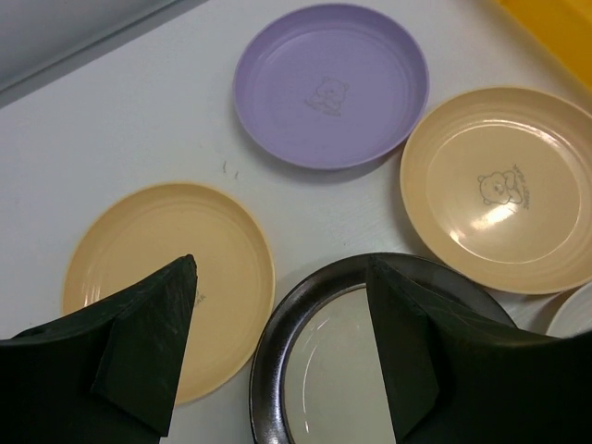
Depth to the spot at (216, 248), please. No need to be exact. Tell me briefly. Estimated at 0.35 meters.
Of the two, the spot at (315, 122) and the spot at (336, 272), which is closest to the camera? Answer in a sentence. The spot at (336, 272) is the nearer one.
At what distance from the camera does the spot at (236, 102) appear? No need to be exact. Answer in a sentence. The spot at (236, 102) sits about 0.37 meters away.
